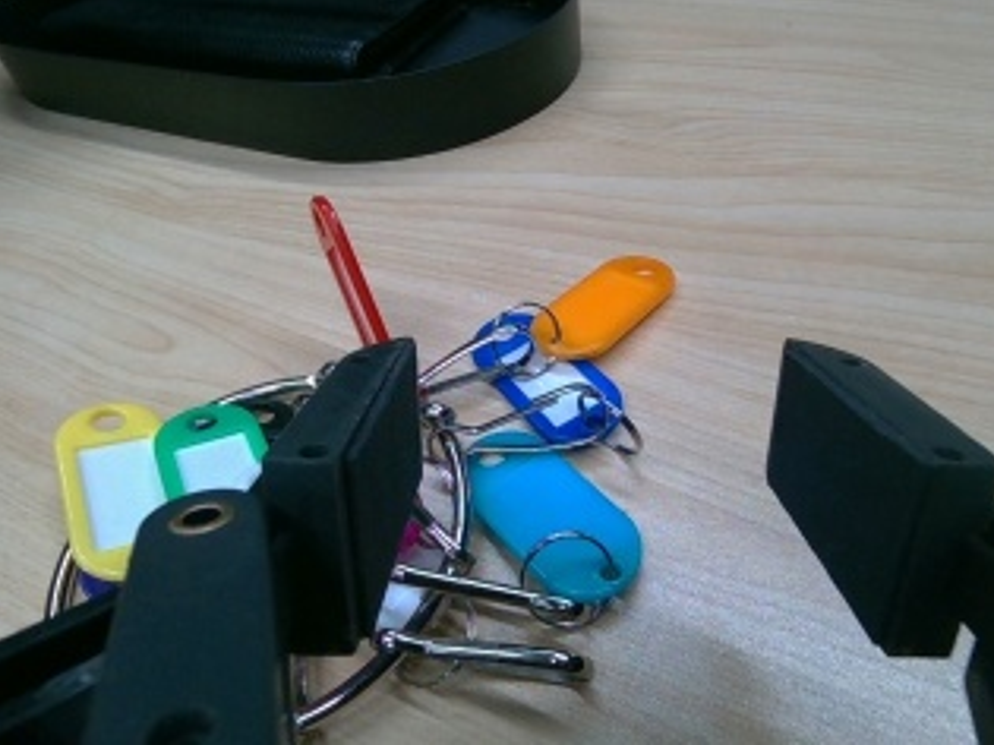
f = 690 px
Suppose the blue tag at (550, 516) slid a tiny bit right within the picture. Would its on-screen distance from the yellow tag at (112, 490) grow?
Yes

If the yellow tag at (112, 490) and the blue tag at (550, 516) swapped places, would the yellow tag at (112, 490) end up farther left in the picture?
No

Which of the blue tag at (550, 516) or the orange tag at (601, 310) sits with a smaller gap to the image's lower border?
The blue tag

